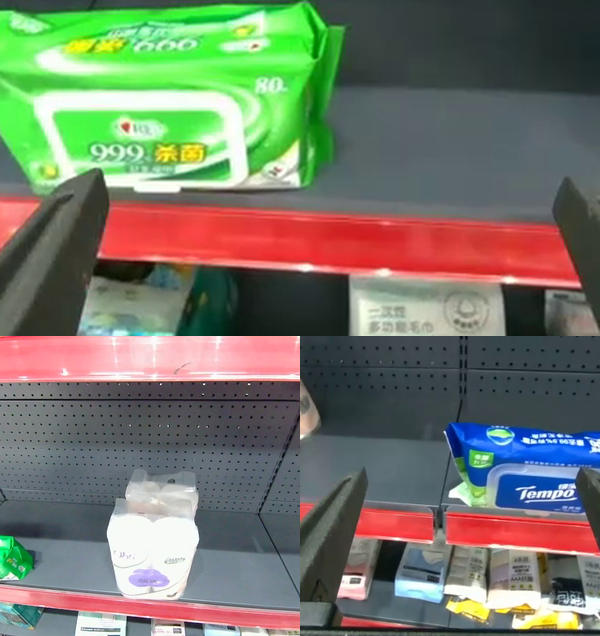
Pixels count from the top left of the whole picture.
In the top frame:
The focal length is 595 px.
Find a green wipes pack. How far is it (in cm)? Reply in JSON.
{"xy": [158, 101], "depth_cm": 31.0}
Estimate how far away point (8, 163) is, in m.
0.393
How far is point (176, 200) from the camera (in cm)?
36.5
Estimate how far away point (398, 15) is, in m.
0.535
